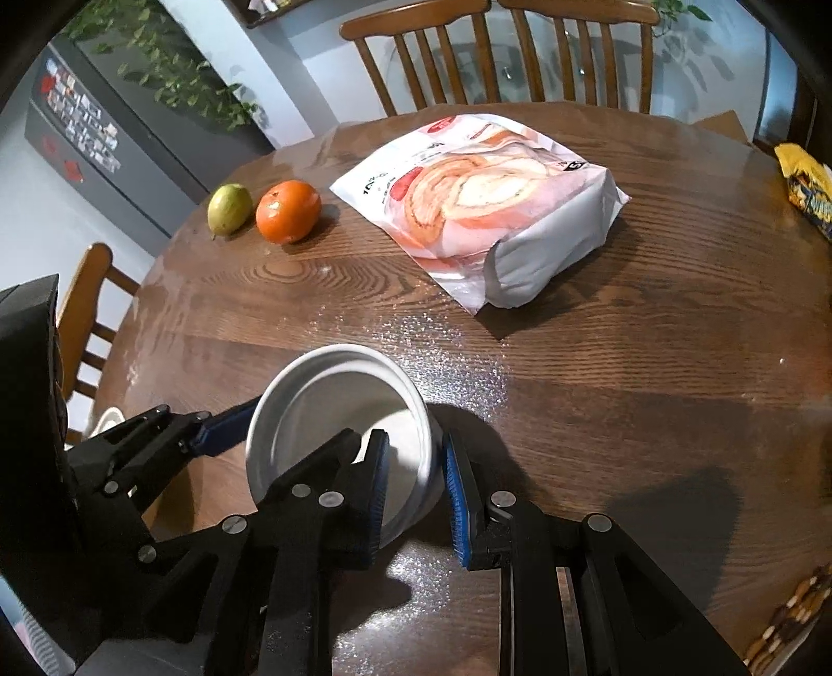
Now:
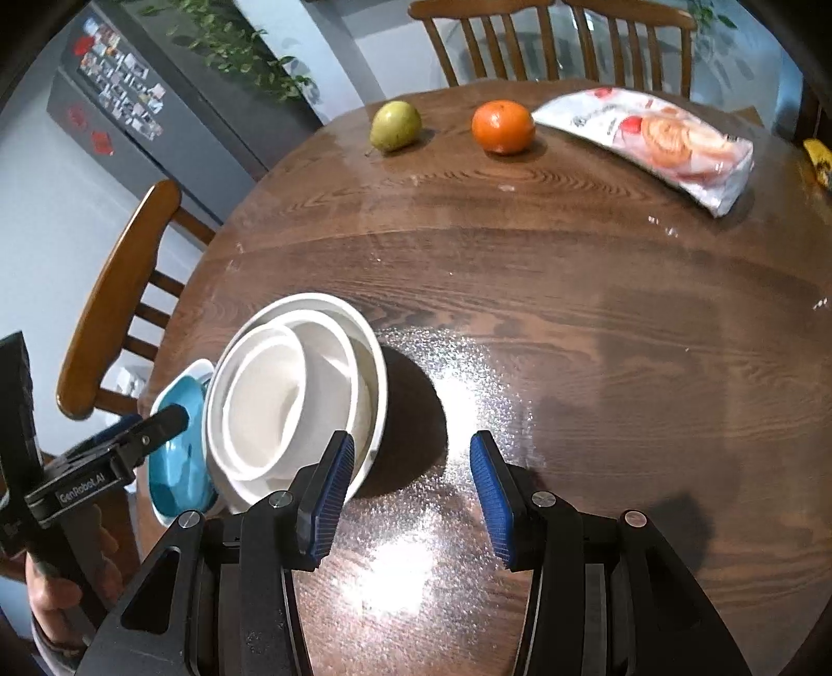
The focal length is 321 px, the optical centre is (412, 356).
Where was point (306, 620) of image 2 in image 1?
hidden
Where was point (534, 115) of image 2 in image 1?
[339, 180]
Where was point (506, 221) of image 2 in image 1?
[256, 334]
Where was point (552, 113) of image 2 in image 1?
[355, 177]
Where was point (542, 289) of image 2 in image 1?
hidden
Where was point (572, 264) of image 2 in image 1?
hidden
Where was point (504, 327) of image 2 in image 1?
hidden
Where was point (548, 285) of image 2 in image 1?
hidden
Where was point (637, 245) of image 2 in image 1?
hidden
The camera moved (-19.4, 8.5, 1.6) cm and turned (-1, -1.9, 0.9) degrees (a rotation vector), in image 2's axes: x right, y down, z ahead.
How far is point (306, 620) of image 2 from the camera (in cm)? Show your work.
Match in image 1: hidden, so can't triangulate
Depth ≈ 16.2 cm
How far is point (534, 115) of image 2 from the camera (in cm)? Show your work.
Match in image 1: (339, 180)
Lens distortion: too large to triangulate
Depth ≈ 25.1 cm
